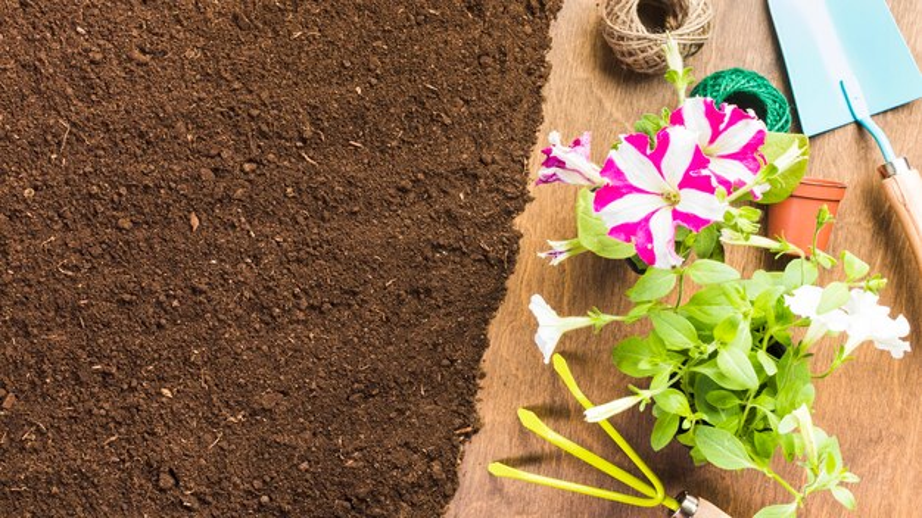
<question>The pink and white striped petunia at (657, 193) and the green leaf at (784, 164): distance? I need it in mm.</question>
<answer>83 mm.</answer>
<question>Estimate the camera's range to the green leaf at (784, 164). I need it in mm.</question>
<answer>735 mm.</answer>
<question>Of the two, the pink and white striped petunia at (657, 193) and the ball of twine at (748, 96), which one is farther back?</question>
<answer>The ball of twine.</answer>
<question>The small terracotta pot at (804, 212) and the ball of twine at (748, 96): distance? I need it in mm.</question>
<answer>86 mm.</answer>
